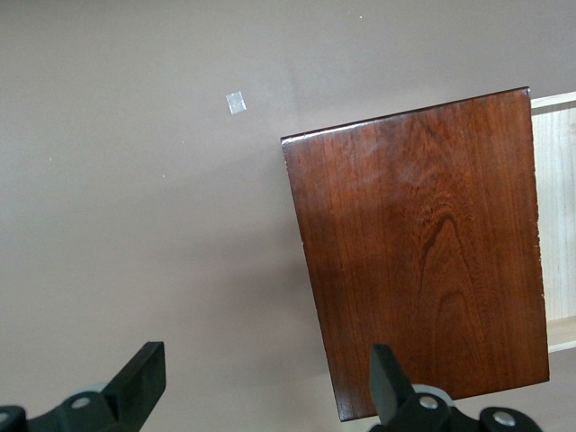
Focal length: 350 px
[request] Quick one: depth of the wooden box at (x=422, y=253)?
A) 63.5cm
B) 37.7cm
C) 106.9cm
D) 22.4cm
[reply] B
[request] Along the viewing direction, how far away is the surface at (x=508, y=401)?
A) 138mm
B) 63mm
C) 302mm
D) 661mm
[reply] D
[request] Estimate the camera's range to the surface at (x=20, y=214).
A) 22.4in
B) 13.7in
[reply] A
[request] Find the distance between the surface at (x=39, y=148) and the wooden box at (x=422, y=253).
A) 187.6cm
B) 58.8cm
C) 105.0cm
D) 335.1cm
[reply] B
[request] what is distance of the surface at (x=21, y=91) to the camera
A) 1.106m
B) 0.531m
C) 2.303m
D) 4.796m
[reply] B
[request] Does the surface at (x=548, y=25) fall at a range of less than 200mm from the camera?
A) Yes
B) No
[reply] B
